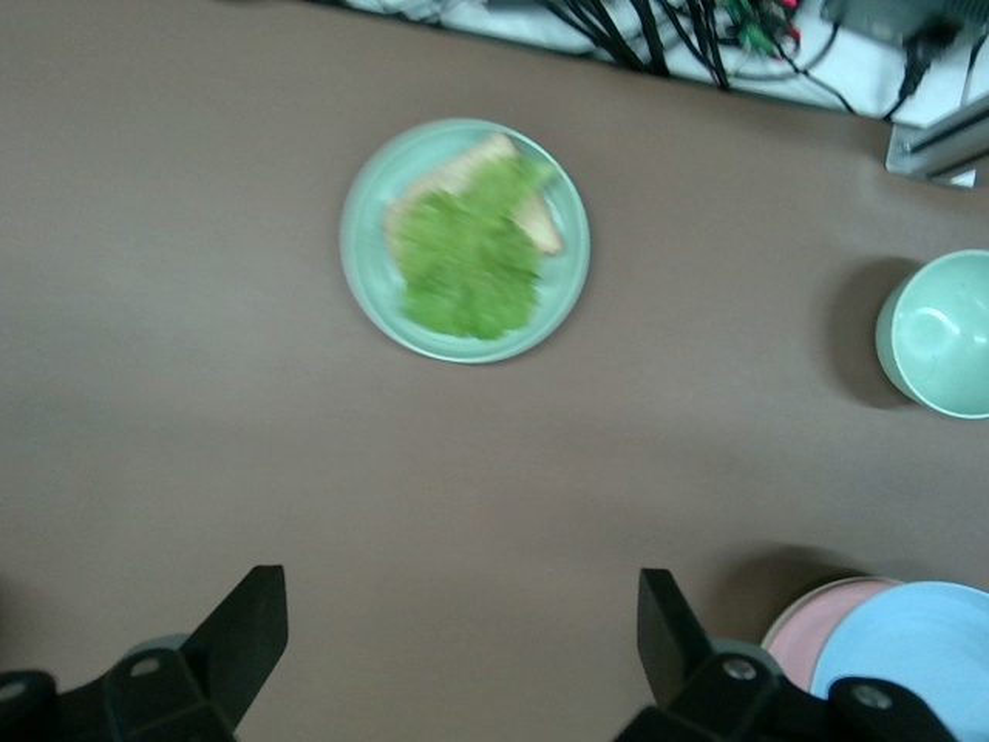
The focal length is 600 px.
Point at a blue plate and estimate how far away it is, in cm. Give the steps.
Position in the image: (410, 155)
Endpoints: (342, 241), (587, 241)
Apparent span = 587 − 342 = 245 px
Physical span ≈ 20.4 cm
Depth = focal length × physical span ÷ apparent span = 600 × 20.4 ÷ 245 = 50.0 cm
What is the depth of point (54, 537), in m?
0.507
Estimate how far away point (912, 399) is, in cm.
52.7
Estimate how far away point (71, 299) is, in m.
0.506
